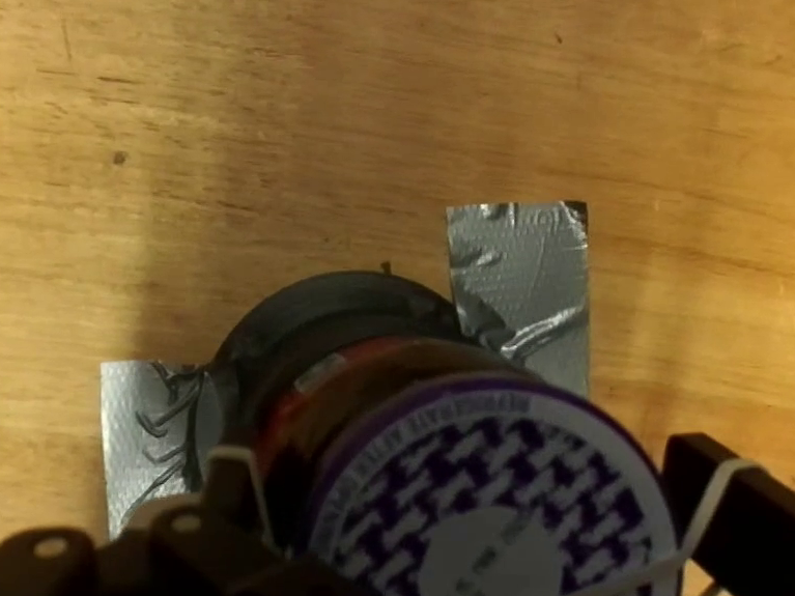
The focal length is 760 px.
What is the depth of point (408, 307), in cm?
24.8
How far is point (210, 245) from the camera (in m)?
0.248
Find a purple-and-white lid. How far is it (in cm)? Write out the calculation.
Position in the image: (486, 501)
Edge pixels: (311, 497), (662, 497)
Apparent size = 662 - 311 = 351 px
Real size ≈ 6.2 cm
Depth = focal length · real size / apparent size = 760 · 6.2 / 351 = 13.4 cm
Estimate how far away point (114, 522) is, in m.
0.252
